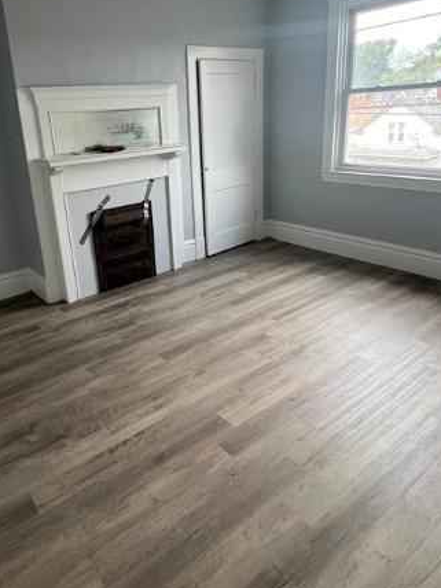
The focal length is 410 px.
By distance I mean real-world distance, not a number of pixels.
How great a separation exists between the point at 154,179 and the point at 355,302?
1.96m

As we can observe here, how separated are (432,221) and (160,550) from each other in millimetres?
3171

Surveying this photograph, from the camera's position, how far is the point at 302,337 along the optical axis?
2809mm

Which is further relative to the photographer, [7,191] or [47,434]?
[7,191]

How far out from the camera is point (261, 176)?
453 cm

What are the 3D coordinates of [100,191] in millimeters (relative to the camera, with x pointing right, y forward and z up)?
(-1012, 3207, 871)

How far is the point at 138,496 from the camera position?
5.64 ft

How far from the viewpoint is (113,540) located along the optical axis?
5.13ft

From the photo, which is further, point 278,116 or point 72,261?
point 278,116

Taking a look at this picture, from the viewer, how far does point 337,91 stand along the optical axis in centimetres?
372

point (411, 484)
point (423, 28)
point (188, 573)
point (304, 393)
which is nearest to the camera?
point (188, 573)

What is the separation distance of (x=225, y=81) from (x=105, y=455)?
137 inches

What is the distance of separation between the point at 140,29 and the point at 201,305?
2.36 metres

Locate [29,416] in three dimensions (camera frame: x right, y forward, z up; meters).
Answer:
(-1.01, 2.11, -0.62)

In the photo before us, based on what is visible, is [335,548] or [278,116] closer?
[335,548]

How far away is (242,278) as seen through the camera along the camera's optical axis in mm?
3744

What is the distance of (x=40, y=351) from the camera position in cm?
265

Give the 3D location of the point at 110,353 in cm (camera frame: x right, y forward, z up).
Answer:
(-73, 263, -36)

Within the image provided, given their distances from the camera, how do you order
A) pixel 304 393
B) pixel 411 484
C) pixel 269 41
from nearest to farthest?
pixel 411 484 → pixel 304 393 → pixel 269 41

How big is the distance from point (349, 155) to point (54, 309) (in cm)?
305

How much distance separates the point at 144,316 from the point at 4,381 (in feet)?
3.48

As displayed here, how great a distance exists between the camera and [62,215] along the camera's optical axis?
3021mm

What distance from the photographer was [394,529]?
1665 mm
